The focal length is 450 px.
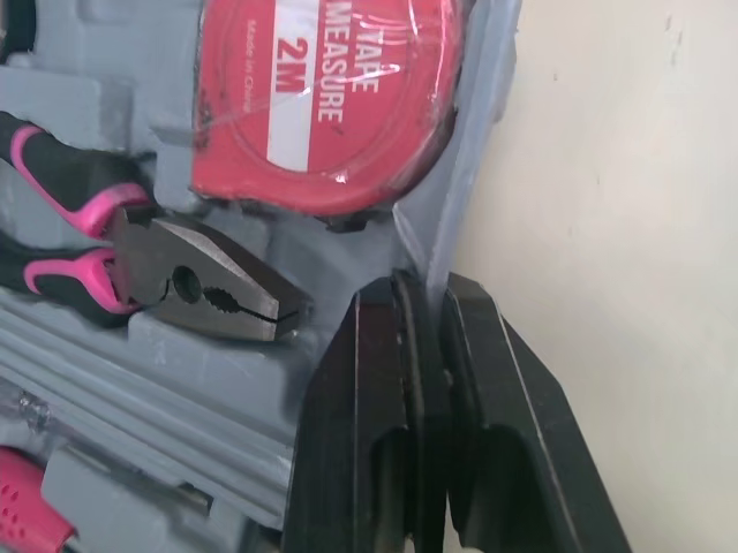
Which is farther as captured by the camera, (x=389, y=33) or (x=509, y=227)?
(x=509, y=227)

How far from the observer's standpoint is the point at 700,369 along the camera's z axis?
0.091 meters

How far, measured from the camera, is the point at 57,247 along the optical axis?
135 mm

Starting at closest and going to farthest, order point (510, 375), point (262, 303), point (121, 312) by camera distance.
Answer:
point (510, 375)
point (262, 303)
point (121, 312)

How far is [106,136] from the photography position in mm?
119

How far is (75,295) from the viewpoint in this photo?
0.120 meters

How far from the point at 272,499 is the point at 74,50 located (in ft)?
0.434

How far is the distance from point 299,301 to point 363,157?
3.5 cm

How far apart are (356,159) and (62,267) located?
0.092 meters

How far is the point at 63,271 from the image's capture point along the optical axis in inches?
4.78

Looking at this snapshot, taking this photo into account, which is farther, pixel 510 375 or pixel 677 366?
pixel 677 366

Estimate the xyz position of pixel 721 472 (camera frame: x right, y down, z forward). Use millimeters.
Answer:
(69, 39, 88)

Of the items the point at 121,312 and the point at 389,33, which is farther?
the point at 121,312

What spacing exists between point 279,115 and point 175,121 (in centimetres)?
2.9

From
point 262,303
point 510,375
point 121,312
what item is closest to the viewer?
point 510,375

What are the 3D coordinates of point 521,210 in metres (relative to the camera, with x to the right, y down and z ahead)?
(0.035, -0.015, 0.105)

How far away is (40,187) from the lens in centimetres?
12.4

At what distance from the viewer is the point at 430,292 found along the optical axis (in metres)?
0.082

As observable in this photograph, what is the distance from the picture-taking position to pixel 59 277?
0.123 m

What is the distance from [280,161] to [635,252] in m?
0.078

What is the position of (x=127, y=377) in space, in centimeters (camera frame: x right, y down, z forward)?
(-6.2, 2.6, 11.6)

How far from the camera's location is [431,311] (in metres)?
0.081

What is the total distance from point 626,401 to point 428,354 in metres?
0.057
